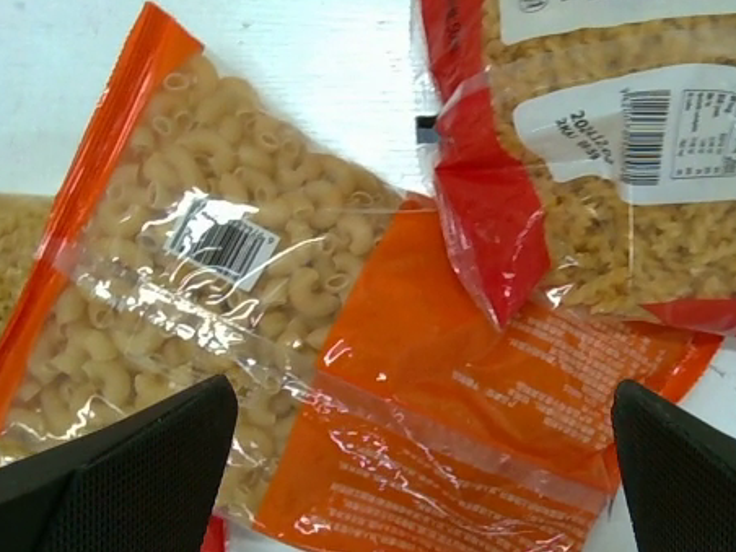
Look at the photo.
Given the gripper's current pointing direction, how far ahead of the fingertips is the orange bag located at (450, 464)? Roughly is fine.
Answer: 4 cm.
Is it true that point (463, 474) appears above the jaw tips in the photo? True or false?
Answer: False.
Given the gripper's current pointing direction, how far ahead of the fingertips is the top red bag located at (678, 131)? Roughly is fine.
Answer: 10 cm.
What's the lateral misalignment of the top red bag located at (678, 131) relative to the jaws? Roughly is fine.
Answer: 8 cm right.
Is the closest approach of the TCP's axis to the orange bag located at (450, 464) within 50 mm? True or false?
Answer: False.
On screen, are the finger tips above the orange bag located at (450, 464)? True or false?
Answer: True.
